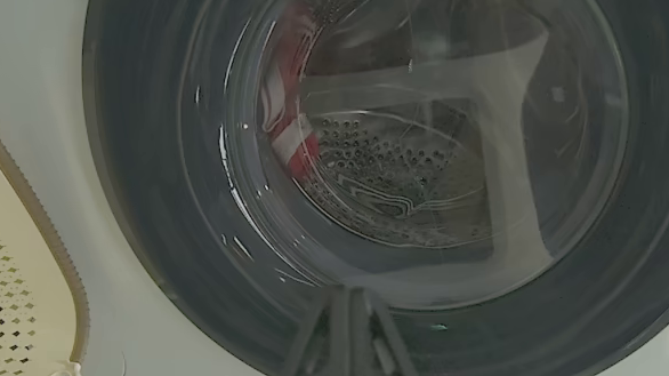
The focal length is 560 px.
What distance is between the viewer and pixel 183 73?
39.1 cm

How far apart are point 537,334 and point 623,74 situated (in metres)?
0.197

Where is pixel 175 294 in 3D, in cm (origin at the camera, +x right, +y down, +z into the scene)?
(-12.1, 8.2, 42.2)

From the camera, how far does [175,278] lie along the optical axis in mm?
418

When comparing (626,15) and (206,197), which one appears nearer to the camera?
(626,15)

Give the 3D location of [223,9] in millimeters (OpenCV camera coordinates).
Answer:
(-73, -117, 385)

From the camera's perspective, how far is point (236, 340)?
17.18 inches

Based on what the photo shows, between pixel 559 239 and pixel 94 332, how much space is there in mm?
406

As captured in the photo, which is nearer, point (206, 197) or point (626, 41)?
point (626, 41)

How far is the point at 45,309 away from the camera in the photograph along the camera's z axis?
46.6 centimetres

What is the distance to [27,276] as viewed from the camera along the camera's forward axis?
0.455m

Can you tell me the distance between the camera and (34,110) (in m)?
0.417

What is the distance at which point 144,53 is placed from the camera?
370 mm

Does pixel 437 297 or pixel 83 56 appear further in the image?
pixel 437 297

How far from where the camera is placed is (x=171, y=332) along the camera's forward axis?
490 millimetres

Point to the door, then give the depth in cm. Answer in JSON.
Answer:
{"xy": [140, 153], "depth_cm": 39.0}

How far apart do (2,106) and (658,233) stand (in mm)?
473

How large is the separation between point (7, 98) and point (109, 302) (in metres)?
0.182
